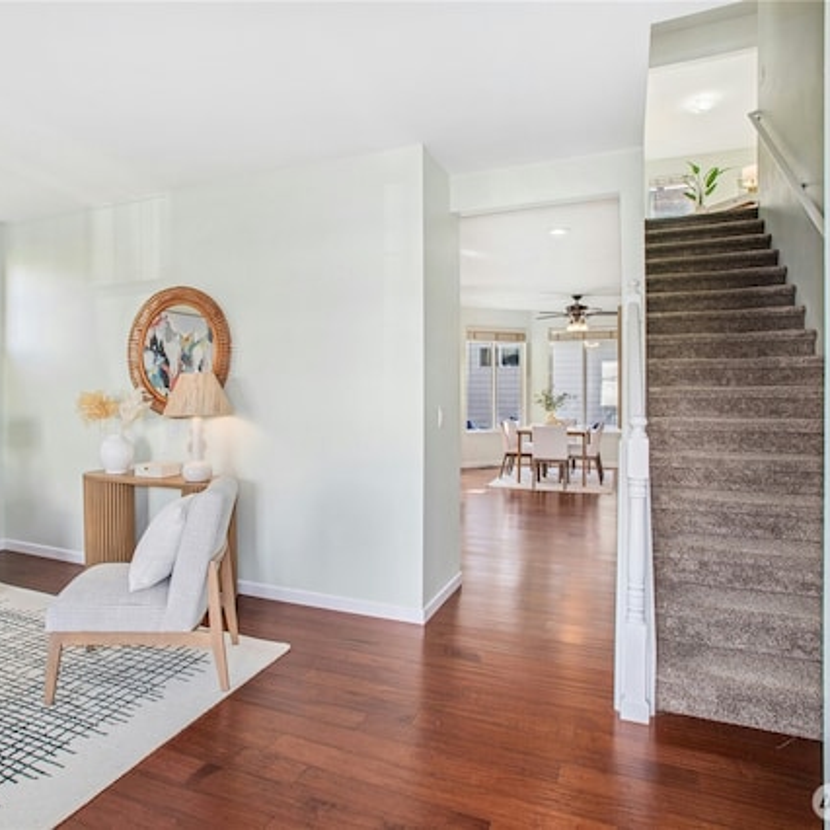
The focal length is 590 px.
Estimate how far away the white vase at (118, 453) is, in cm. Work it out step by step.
Opposite edges: (117, 432), (117, 474)
Physical span ~ 28.1 cm
Span in pixels = 474 - 432 = 42 px
Depth = focal length * physical span / span in pixels = 590 * 28.1 / 42 = 394.7 cm
